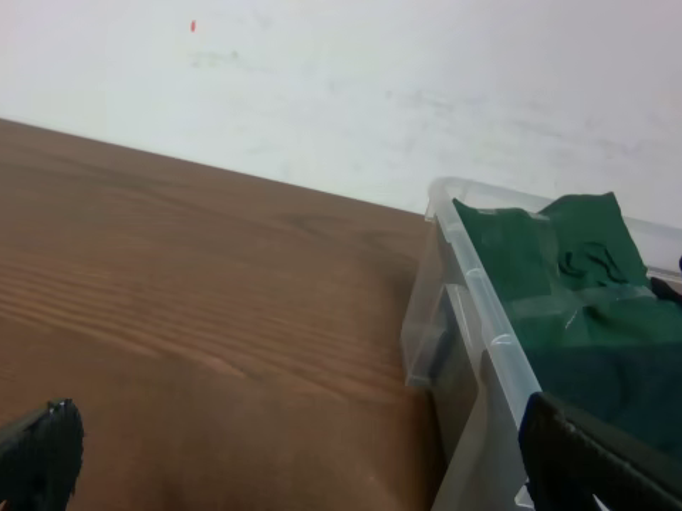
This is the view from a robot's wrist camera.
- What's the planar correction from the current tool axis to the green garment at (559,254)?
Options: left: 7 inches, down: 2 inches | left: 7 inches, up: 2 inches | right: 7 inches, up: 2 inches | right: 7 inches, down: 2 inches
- right: 7 inches, down: 2 inches
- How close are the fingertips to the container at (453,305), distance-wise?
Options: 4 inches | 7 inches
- 7 inches
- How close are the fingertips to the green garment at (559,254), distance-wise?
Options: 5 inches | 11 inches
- 11 inches
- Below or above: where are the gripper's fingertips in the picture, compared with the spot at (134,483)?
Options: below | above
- above
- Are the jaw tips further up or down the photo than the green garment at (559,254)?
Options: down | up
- down
